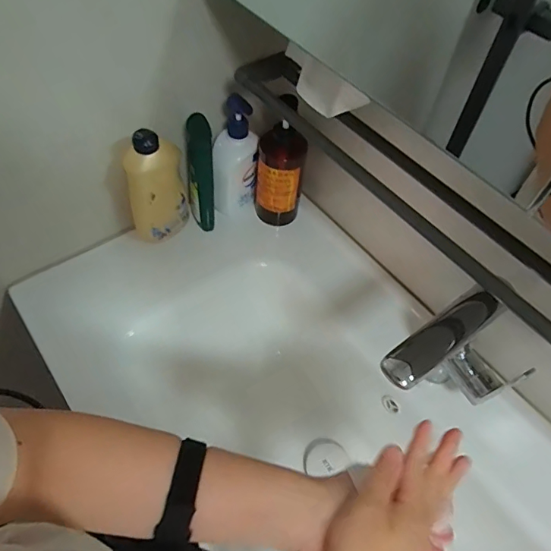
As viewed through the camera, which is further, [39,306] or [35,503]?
[39,306]

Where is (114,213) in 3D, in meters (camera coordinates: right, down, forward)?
(-0.255, -0.098, 0.725)

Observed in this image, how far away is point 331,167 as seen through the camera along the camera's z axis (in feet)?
2.50

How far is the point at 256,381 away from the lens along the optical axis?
718 millimetres

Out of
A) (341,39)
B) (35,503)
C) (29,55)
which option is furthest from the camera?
(341,39)

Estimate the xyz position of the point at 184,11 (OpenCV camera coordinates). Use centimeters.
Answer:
(-10.4, -30.4, 52.3)

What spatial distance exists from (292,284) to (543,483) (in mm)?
424

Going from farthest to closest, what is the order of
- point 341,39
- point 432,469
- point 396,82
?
point 396,82 > point 341,39 > point 432,469

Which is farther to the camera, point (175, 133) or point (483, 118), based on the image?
point (483, 118)

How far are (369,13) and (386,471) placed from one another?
0.75 m

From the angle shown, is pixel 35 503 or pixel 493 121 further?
pixel 493 121

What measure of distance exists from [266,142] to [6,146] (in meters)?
0.35

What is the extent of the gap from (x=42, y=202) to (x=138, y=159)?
177 mm

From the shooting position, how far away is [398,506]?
13.04 inches

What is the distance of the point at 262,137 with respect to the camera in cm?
68.8

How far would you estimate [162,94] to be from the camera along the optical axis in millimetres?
603

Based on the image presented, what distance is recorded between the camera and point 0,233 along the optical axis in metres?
0.67

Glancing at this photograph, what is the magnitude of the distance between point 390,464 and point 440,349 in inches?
5.37

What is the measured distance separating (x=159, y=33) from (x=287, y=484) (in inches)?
19.43

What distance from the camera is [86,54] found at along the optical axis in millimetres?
478

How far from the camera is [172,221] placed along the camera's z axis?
0.71 metres

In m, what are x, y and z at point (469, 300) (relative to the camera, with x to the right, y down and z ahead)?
(0.199, 0.025, 0.468)

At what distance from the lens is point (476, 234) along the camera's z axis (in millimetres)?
530
